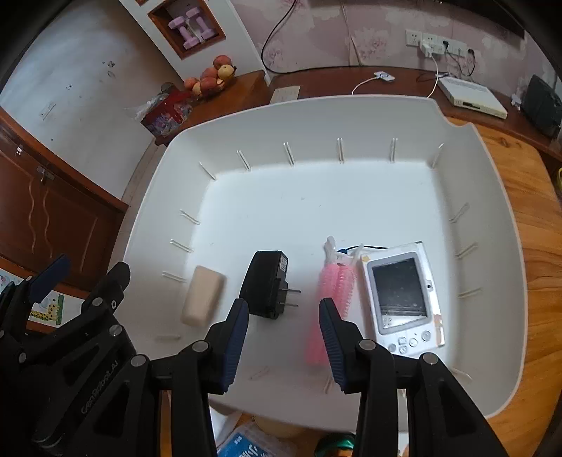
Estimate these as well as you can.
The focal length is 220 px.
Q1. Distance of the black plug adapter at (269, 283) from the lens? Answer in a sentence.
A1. It's about 0.181 metres away.

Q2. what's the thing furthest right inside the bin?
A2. white handheld device with a grey screen

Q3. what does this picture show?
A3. A wrist camera view of a black two-fingered gripper above a white bin holding a few small objects, in a room with wooden furniture.

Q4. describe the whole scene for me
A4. A black gripper is over a white plastic bin on a wooden surface, with a few small items lying in the bin. Behind it there's a wall with power outlets, some cables and a white box-shaped device. Off to the left are a brown door and a pile of round orange-red items on a wooden ledge.

